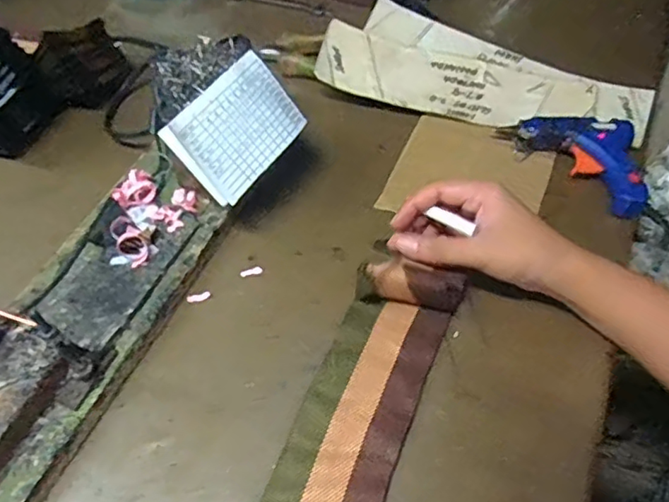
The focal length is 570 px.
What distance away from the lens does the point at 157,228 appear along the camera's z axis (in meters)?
0.469

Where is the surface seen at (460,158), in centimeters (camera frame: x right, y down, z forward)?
(11.9, -8.5, 55.1)

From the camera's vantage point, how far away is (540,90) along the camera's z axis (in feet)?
1.937

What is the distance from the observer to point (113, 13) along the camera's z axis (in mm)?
719

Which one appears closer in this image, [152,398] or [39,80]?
[152,398]

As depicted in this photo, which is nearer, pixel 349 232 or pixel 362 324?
pixel 362 324

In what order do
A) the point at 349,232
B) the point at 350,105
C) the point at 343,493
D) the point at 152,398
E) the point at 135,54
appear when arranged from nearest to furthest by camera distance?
1. the point at 343,493
2. the point at 152,398
3. the point at 349,232
4. the point at 350,105
5. the point at 135,54

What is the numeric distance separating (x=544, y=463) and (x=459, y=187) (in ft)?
0.653

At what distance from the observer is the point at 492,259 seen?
0.403 metres

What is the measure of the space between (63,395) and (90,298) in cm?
8.2

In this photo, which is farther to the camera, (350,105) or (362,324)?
(350,105)

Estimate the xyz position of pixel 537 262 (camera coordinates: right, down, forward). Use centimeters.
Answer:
(14.1, 1.0, 39.8)

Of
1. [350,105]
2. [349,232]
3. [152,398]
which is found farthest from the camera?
[350,105]

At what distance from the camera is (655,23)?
2.222 feet

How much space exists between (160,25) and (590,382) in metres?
0.605

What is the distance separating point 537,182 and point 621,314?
0.565 ft

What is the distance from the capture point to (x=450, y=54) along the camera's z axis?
60.8cm

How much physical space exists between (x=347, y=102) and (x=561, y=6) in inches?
13.13

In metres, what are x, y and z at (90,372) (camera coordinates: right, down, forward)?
(-0.167, 0.084, 0.378)

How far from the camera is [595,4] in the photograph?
708 mm

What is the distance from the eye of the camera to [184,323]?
43.1 cm

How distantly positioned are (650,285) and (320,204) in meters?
0.267

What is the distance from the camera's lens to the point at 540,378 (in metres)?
0.406
